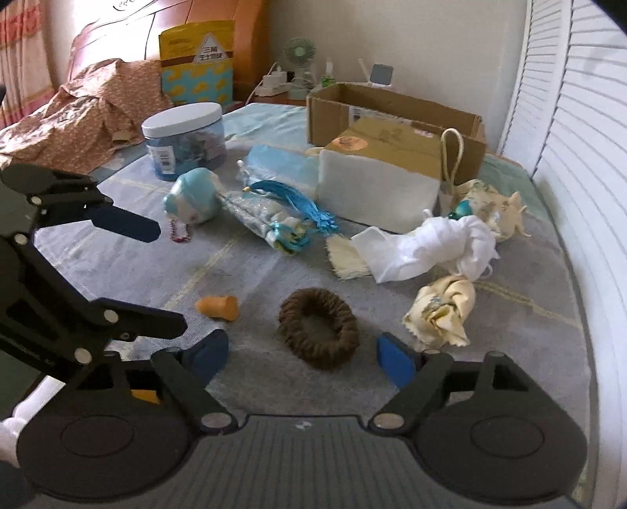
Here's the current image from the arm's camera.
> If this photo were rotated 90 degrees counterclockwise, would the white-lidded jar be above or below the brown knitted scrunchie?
Below.
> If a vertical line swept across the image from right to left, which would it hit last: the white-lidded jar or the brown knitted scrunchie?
The white-lidded jar.
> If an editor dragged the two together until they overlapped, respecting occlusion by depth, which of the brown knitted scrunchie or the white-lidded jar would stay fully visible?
The brown knitted scrunchie.
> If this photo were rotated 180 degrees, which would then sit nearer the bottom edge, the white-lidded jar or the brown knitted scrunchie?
The white-lidded jar.
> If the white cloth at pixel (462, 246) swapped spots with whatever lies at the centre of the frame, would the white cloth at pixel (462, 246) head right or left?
Left.
